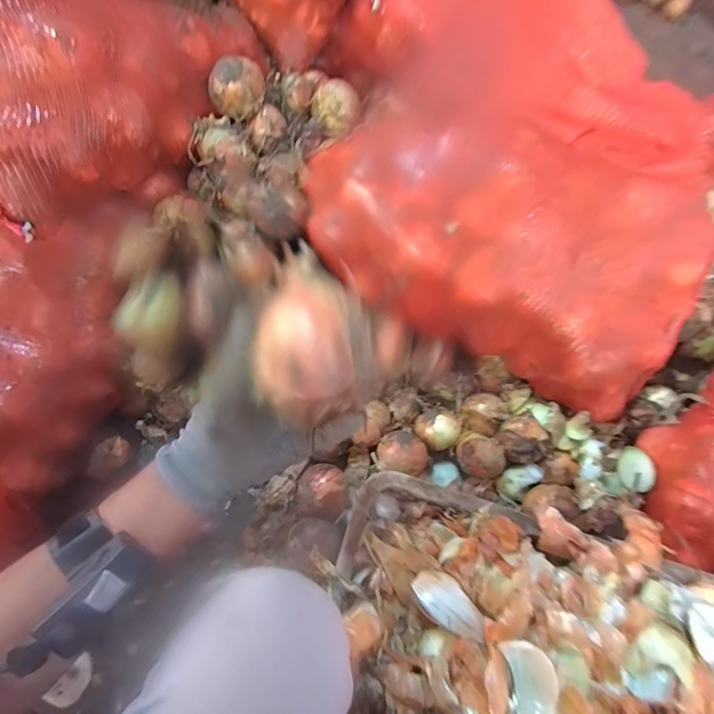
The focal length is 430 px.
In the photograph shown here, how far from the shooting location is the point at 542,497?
2.222ft

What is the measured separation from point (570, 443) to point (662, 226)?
1.168 ft

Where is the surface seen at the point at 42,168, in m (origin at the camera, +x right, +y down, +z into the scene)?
(-0.408, -0.245, 0.554)

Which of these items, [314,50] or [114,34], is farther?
[314,50]

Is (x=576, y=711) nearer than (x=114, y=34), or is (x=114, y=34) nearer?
(x=576, y=711)

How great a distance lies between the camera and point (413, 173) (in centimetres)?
69.2

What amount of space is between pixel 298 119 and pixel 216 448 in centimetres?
65.2

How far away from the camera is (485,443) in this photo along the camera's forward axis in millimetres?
705

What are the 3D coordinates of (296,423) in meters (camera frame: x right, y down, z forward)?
(-0.050, 0.055, 0.355)

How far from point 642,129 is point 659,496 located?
53.2 centimetres

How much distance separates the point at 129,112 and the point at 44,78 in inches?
3.76

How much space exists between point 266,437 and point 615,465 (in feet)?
2.055

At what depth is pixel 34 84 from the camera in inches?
21.13

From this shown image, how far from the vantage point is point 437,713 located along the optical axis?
343mm

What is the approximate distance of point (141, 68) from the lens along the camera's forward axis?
60.6 cm

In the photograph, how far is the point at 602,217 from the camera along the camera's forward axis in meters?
0.625

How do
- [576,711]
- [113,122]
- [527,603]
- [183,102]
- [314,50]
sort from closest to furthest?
1. [576,711]
2. [527,603]
3. [113,122]
4. [183,102]
5. [314,50]

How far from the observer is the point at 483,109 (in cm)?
68.0

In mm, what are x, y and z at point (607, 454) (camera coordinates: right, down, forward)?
(416, 162, 709)

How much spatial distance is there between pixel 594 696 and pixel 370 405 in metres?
0.462

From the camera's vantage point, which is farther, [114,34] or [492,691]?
[114,34]

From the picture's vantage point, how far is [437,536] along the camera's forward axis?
445 millimetres

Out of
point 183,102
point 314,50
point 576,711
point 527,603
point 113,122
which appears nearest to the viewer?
point 576,711
